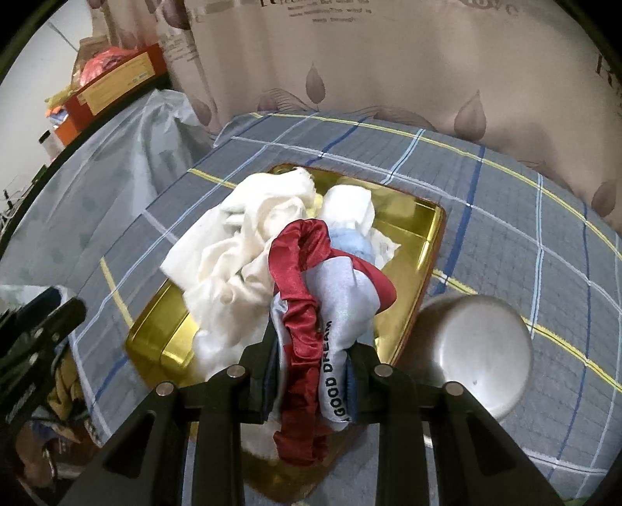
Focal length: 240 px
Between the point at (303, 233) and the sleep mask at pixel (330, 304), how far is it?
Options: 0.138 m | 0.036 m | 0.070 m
0.036 m
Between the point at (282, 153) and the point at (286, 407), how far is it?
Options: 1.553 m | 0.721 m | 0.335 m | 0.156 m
0.335 m
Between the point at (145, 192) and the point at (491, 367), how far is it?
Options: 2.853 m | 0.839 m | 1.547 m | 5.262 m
0.839 m
